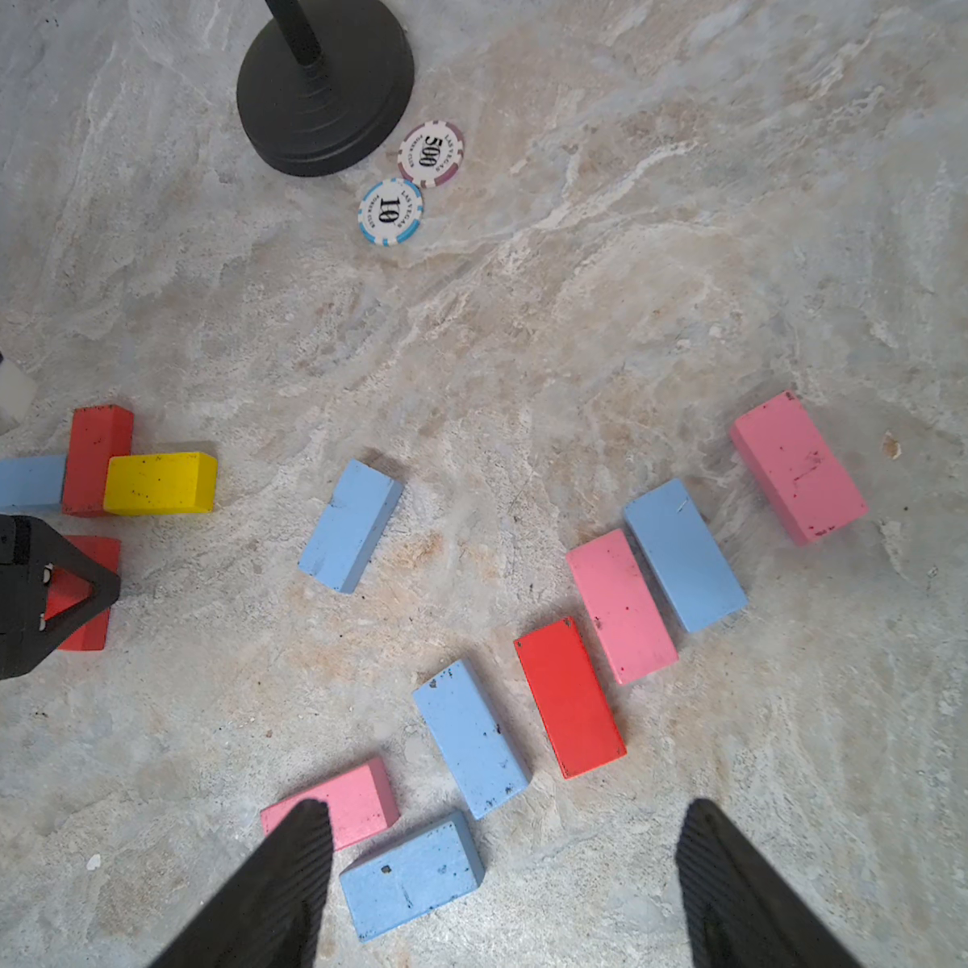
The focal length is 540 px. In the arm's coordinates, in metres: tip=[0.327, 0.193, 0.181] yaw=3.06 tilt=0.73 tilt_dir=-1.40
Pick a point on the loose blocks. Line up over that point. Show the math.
Loose blocks: pixel (570, 696)
Spot straight below the gripper: (575, 720)
Gap right in the picture ≈ -0.002 m
Gap up in the picture ≈ 0.009 m
Picture right, in the arm's axes = (cos(yaw), sin(yaw)) = (cos(3.06), sin(3.06)) = (-0.997, 0.082)
Picture up, in the arm's axes = (-sin(yaw), cos(yaw)) = (-0.082, -0.997)
Move = gap right × picture right + gap up × picture up = -0.002 × (-0.997, 0.082) + 0.009 × (-0.082, -0.997) = (0.001, -0.009) m
New position = tip + move = (0.327, 0.193) + (0.001, -0.009) = (0.328, 0.184) m
Length of the move = √(0.001² + (-0.009)²) = 0.009 m
Lined up before moving (within 0.02 m)? 0.009 < 0.02, so yes
